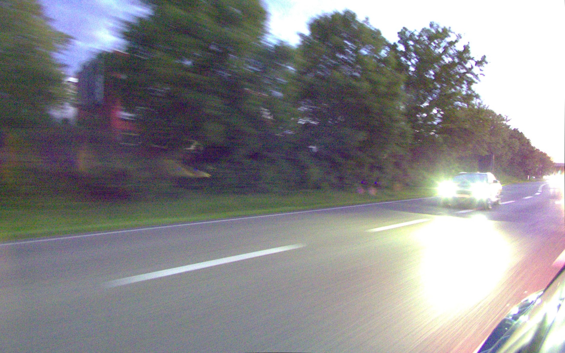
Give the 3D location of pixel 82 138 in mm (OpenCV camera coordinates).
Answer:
(-7722, -1317, 11502)

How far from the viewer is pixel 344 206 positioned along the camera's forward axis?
42.7 ft

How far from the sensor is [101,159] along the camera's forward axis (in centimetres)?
1139

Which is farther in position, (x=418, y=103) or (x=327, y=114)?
(x=418, y=103)

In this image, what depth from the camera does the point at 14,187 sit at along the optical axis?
9405 millimetres

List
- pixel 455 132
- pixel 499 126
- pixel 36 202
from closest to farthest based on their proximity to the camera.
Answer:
pixel 36 202, pixel 455 132, pixel 499 126

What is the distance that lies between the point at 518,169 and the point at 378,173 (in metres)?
72.7

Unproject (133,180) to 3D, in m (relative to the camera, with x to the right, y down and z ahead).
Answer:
(-6.03, 0.30, 12.09)

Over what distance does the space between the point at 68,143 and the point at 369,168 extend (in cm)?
2004

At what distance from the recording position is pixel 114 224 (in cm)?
821

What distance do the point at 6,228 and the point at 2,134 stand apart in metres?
3.78

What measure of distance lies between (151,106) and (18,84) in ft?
14.7

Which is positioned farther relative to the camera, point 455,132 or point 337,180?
point 455,132

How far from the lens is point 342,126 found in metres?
20.8

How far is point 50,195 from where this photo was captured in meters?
10.2

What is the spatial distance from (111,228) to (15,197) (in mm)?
4884

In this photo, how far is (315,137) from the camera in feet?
67.0

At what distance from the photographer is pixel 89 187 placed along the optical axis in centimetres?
1108

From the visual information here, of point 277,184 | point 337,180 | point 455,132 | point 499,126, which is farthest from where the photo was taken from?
point 499,126

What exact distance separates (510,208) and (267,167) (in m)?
11.5

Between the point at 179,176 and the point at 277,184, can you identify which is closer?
the point at 179,176

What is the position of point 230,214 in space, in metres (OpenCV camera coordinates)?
(-1.69, 1.39, 10.18)

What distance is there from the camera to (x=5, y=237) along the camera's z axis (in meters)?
6.71
